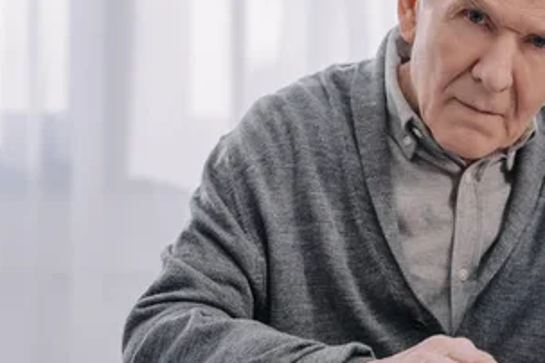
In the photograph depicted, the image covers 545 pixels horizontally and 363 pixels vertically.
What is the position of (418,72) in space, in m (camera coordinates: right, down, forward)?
(0.18, -0.13, 1.68)

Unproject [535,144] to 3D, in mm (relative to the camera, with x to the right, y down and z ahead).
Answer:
(340, -48, 1750)

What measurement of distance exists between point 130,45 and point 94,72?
0.09 m

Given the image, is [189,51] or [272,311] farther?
[189,51]

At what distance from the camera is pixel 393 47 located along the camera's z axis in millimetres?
1798

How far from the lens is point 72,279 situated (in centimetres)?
280

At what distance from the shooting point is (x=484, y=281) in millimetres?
1640

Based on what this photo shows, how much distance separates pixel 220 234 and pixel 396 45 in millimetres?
385

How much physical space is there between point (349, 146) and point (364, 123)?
0.12 feet

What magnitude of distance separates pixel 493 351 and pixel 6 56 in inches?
57.4

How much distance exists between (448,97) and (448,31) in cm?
8

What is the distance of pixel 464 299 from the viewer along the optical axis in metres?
1.65

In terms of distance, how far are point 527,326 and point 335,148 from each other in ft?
1.08

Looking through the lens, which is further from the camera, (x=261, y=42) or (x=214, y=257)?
(x=261, y=42)

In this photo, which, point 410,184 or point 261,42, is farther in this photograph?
point 261,42

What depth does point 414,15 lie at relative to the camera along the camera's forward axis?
5.74 ft

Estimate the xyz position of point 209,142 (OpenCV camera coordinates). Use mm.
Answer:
(-128, -79, 2813)

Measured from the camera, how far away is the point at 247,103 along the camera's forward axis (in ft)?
9.26

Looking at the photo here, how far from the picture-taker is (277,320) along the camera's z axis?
166 centimetres

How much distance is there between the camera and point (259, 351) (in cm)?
134

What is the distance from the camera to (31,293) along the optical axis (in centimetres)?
281
